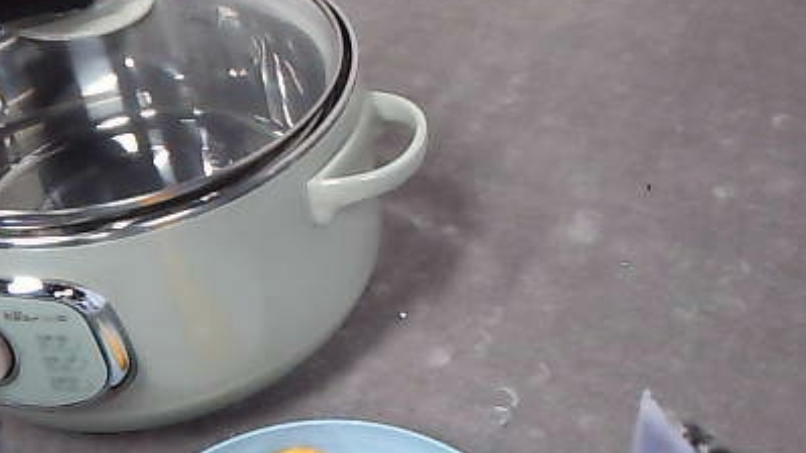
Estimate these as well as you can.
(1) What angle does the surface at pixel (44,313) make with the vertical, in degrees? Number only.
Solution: 11
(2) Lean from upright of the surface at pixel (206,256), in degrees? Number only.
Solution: 6
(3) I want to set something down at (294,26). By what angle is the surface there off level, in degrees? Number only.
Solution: 66
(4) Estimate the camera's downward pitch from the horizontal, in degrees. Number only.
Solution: 42
